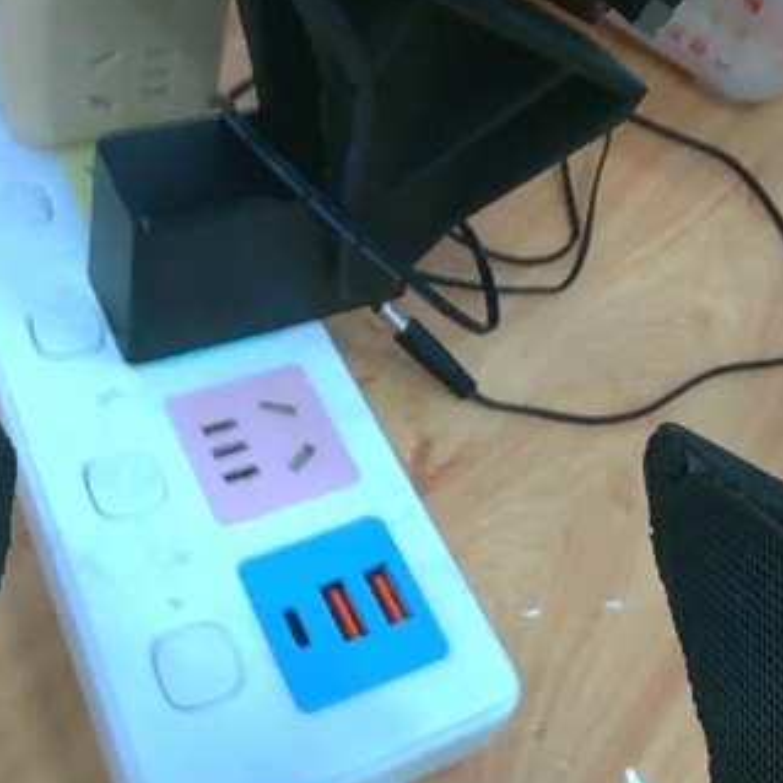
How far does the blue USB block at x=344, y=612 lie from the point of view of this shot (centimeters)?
About 21.3 cm.

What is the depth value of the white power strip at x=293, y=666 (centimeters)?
About 20.3 cm.

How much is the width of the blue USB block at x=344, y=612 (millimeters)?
About 32 mm.

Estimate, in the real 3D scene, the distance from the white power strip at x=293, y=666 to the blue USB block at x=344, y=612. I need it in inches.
About 0.6 in.

